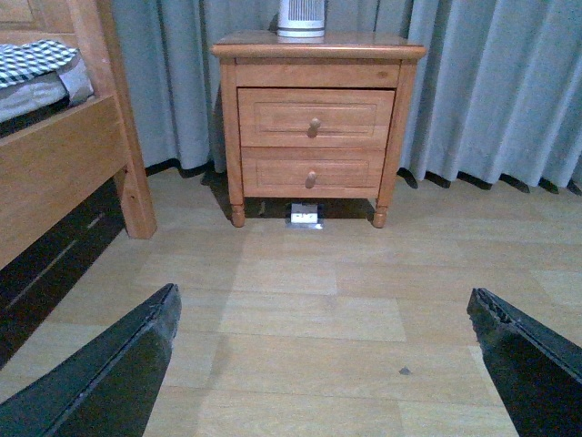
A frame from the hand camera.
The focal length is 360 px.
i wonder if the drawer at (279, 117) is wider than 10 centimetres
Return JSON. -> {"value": true}
